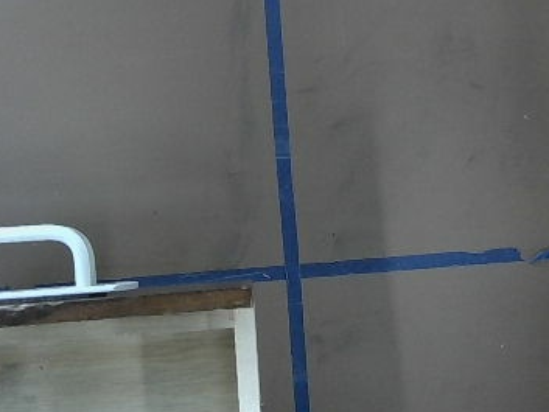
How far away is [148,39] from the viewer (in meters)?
0.475

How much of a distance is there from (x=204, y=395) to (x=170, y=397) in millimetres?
18

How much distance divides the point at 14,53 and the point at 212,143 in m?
0.143

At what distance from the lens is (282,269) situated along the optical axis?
1.600ft

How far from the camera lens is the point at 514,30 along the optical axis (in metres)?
0.478

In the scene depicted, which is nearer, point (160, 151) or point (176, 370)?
point (176, 370)

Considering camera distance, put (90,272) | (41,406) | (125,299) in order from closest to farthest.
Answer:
(125,299) < (90,272) < (41,406)

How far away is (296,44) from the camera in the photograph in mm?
477

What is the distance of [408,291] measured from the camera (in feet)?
1.607

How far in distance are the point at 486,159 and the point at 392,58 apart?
0.093m

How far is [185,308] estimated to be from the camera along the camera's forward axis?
31.0cm

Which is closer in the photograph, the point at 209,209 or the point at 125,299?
the point at 125,299

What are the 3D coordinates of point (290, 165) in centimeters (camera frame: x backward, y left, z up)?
(-48.3, -1.0, 2.7)

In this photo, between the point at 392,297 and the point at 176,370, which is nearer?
the point at 176,370

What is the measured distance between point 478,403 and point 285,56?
0.889 feet

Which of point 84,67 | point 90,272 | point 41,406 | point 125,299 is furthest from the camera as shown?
point 84,67

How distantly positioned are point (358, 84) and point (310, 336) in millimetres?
173

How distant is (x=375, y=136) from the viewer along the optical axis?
1.581ft

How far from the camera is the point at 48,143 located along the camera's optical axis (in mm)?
480

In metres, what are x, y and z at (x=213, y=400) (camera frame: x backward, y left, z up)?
(-0.376, 0.032, -0.102)

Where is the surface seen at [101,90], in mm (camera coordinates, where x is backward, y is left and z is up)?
(-477, 115, 77)

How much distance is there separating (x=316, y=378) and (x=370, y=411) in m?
0.044

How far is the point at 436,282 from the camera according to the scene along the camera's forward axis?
490 mm
